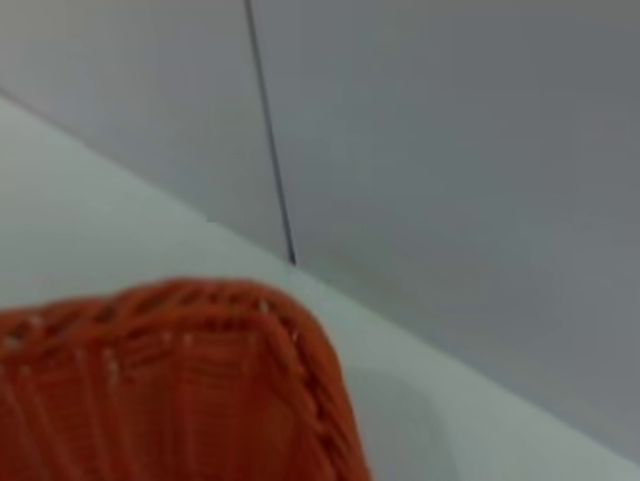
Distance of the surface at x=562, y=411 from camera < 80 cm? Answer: yes
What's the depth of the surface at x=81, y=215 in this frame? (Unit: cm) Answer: Looks like 51.7 cm.
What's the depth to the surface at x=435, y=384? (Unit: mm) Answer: 443 mm, roughly.
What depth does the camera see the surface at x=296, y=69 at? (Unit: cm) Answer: 37.5 cm.
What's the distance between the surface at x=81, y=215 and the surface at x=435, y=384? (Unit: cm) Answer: My estimate is 18.0 cm.
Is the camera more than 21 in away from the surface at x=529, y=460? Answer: no
